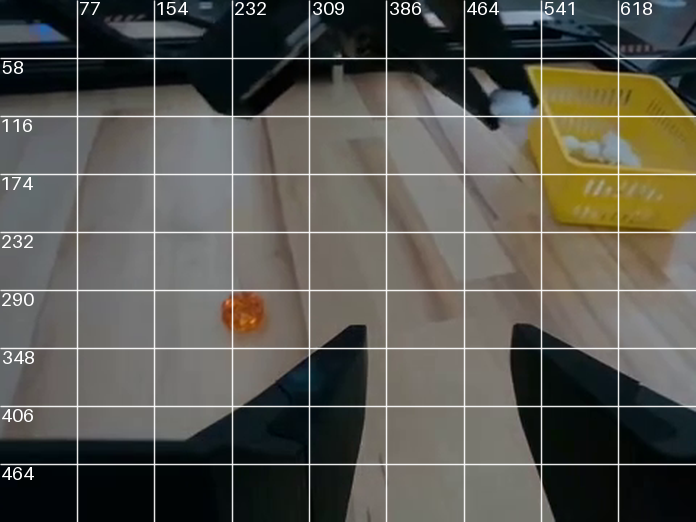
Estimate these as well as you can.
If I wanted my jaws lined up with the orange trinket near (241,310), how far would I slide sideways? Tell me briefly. I'd say 3.6 inches to the left.
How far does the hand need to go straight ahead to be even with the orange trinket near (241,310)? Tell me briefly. The orange trinket near (241,310) is 5.2 inches ahead.
